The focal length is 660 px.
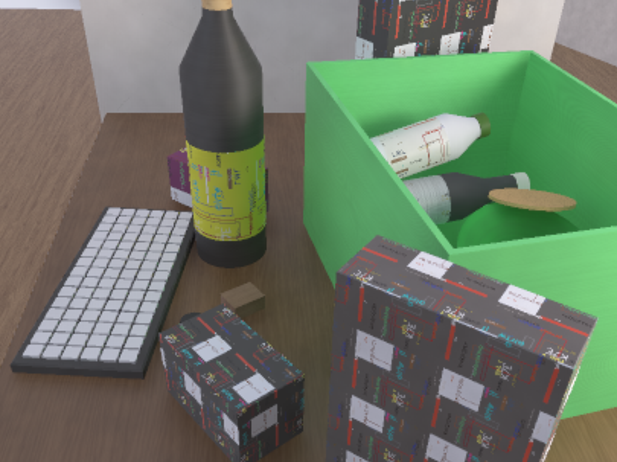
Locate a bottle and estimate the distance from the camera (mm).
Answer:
[224,136], 718 mm

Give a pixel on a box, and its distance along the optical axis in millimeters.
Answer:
[447, 391], 432 millimeters

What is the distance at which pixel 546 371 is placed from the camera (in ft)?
1.242

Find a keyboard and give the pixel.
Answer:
(111, 298)

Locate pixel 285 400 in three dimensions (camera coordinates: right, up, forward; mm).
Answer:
(-20, -145, 556)

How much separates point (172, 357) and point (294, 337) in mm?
158

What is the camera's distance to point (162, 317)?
0.713m

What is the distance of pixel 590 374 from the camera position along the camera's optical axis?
1.924 feet

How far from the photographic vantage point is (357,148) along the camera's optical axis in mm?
636

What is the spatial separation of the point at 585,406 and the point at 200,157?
47.8 centimetres

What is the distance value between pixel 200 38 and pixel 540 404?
0.490m

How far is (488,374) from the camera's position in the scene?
0.405 m

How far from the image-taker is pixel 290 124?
1173 millimetres

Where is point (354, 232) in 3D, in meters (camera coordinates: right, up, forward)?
(0.047, -0.002, 0.678)

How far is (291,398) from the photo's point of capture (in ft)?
1.842

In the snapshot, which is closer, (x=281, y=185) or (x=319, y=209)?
(x=319, y=209)

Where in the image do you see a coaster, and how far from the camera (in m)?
[532,200], 0.713 m

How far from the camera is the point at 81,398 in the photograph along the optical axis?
24.81 inches

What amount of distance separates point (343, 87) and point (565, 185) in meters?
0.297
